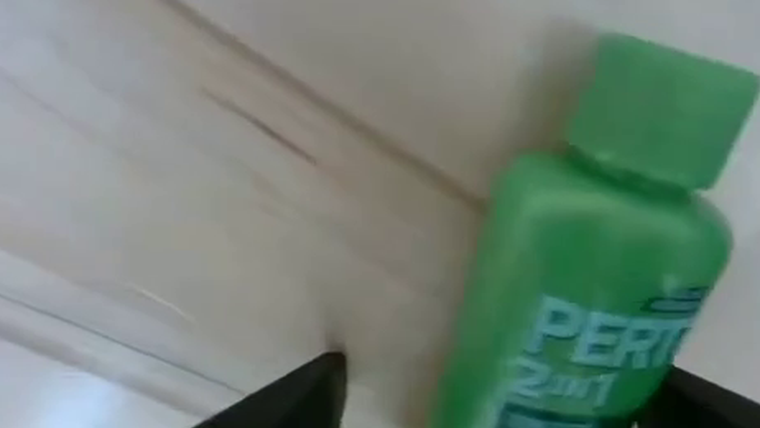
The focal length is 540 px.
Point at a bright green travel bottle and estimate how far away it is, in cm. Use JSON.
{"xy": [604, 252], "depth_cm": 7.1}
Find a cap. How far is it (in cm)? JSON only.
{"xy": [665, 102], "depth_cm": 7.2}
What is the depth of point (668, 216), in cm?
7.2
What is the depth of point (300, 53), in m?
0.081
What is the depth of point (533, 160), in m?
0.078
